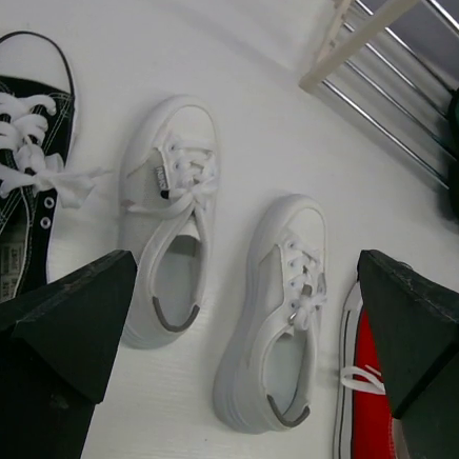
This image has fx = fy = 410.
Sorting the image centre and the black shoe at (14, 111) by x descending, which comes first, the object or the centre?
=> The centre
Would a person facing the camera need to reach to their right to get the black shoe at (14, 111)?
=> Yes
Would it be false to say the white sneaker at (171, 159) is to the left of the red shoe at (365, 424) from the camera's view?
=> No
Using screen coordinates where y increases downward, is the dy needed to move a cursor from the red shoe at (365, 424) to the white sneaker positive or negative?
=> Negative
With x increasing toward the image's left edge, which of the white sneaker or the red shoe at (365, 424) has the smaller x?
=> The red shoe
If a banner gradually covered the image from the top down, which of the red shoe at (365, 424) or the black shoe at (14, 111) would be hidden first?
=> The black shoe
